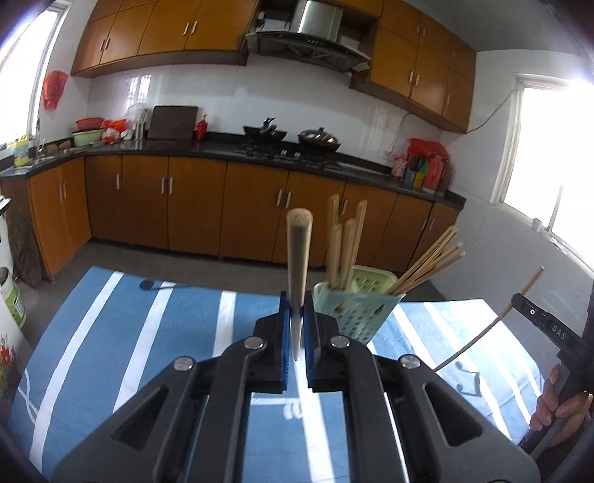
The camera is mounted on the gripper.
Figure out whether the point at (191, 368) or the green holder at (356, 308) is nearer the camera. The point at (191, 368).
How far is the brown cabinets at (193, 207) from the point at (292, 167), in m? Around 0.68 m.
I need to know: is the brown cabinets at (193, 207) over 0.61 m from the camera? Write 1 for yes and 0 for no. 1
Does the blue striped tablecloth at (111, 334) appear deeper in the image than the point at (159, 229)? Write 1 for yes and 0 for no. 0
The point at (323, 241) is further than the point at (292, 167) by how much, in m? Around 0.28 m.
